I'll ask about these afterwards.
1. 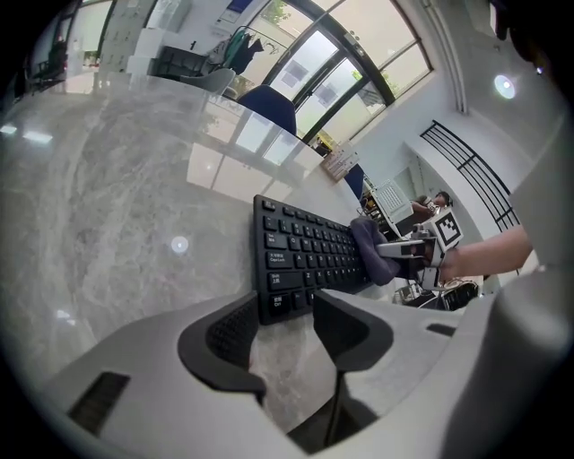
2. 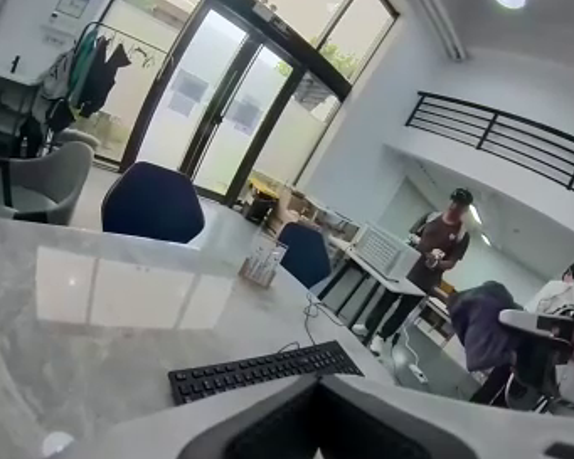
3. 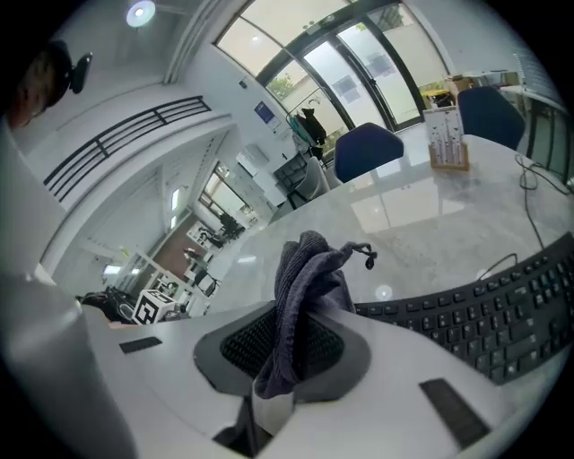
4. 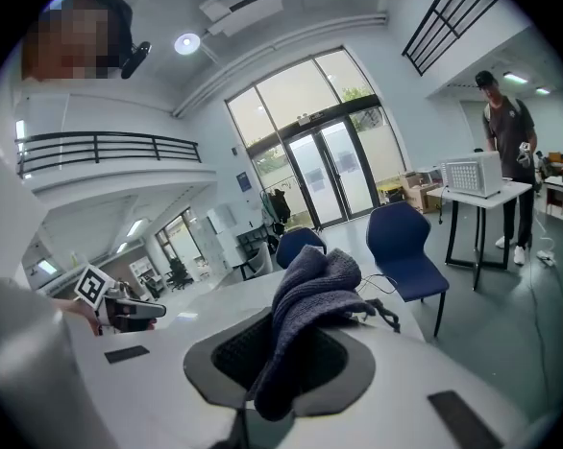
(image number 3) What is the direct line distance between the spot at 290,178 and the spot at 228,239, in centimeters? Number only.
354
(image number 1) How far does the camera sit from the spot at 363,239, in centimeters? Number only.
24
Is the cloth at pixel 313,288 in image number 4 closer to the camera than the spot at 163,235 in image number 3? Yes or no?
Yes.
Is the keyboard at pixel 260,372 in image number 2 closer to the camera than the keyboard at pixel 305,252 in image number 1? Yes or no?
No.
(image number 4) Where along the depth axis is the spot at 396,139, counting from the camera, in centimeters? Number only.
267
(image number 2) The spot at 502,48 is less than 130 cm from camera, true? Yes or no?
No.
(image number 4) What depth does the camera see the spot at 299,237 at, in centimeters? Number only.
124
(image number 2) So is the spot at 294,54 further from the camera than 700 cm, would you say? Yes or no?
No.
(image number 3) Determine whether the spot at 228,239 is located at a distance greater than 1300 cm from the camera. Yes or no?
No.
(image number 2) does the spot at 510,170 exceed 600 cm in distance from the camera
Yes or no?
No.
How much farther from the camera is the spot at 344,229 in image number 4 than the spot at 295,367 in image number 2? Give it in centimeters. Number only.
262
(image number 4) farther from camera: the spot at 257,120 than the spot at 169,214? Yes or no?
No.
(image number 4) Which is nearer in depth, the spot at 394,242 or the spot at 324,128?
spot at 394,242
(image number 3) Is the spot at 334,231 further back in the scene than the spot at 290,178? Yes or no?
No.
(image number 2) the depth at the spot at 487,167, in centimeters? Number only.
318
